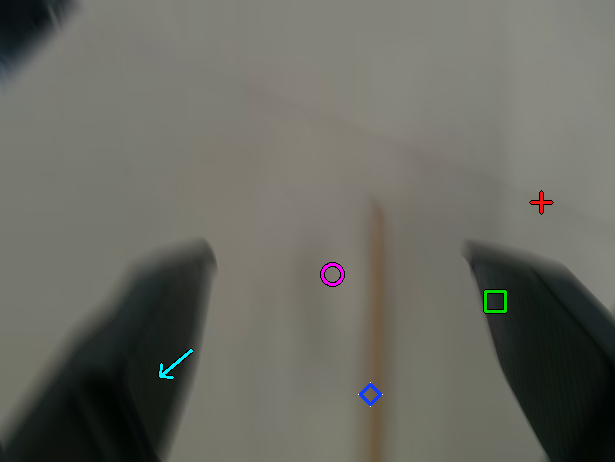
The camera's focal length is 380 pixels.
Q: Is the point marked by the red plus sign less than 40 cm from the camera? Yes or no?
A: Yes.
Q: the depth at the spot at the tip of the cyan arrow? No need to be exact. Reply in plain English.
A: The range from the camera to the spot at the tip of the cyan arrow is 7 cm.
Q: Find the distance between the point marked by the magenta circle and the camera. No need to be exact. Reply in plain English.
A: Relative to the camera, the point marked by the magenta circle sits at a depth of 19 cm.
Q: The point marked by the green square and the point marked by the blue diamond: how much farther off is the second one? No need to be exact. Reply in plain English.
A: Measured from the camera, the point marked by the blue diamond sits behind the point marked by the green square by 8 cm.
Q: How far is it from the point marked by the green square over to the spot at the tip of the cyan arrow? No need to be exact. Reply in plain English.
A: Measured point to point, the point marked by the green square and the spot at the tip of the cyan arrow are 8 cm apart.
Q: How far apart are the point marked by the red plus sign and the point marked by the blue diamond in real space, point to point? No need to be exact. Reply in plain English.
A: distance from the point marked by the red plus sign to the point marked by the blue diamond is roughly 14 cm
